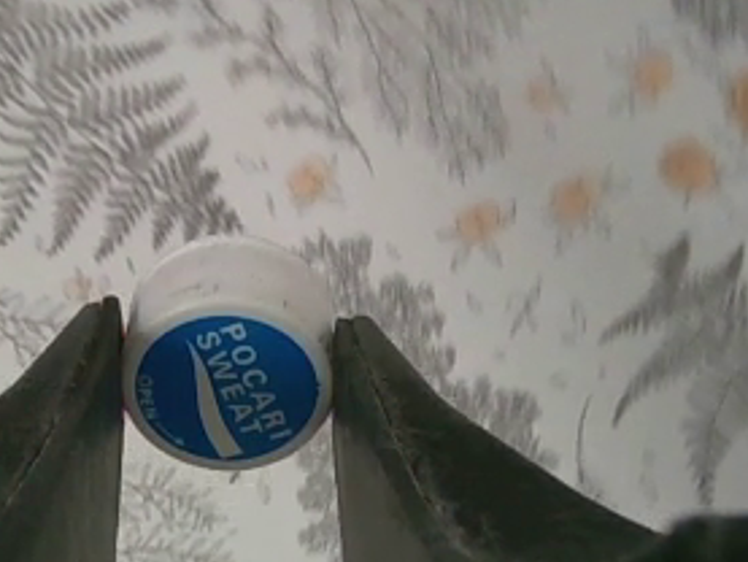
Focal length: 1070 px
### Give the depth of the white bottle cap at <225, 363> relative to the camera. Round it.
5 in

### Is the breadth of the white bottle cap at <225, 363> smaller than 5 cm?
yes

